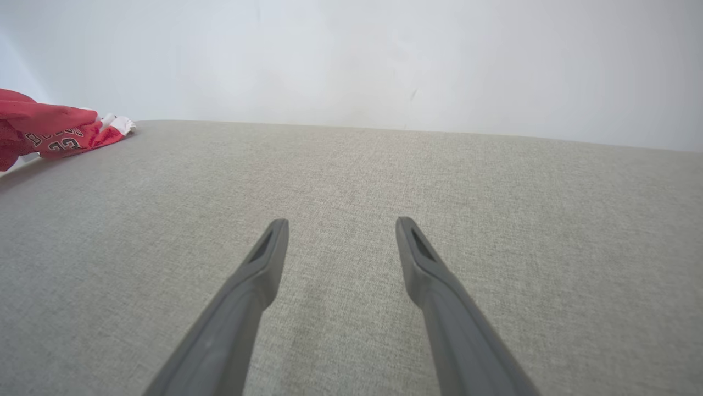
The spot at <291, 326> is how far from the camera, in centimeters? 12.6 cm.
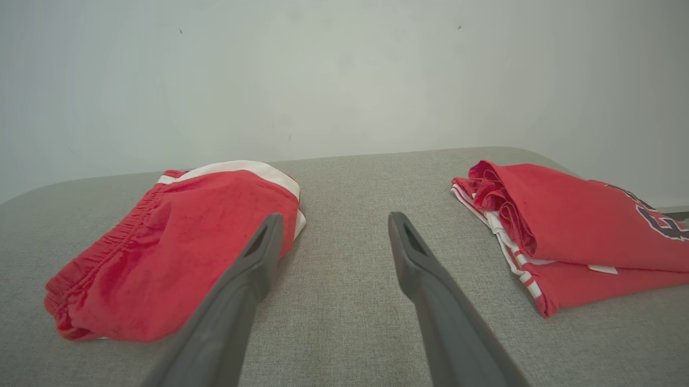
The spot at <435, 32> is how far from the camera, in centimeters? 52.6 cm.
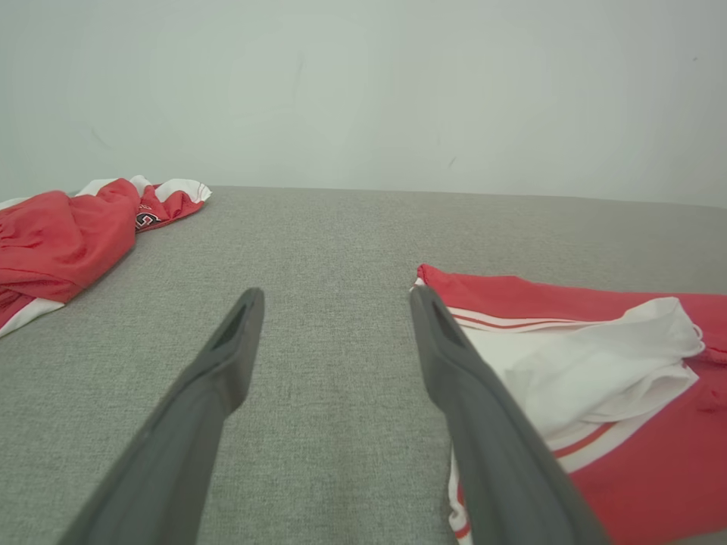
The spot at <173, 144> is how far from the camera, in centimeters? 57.6 cm.
